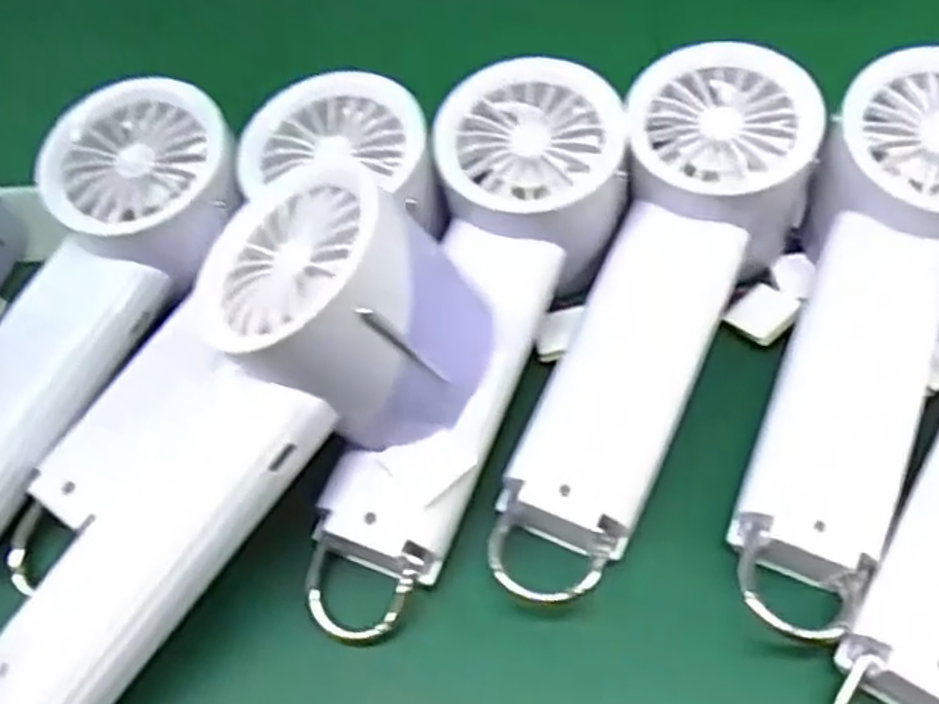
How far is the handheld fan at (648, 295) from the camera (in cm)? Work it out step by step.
Edges: (748, 42), (567, 600)
Real size ≈ 19.7 cm
Size in the image = √((748 − 567)² + (600 − 42)²) = 587 px
Focal length ≈ 910 px
Depth = focal length × real size ÷ size in the image = 910 × 19.7 ÷ 587 = 30.5 cm
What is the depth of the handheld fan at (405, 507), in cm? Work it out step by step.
Edges: (555, 58), (376, 640)
Real size ≈ 19.7 cm
Size in the image = √((555 − 376)² + (640 − 58)²) = 609 px
Depth = focal length × real size ÷ size in the image = 910 × 19.7 ÷ 609 = 29.4 cm
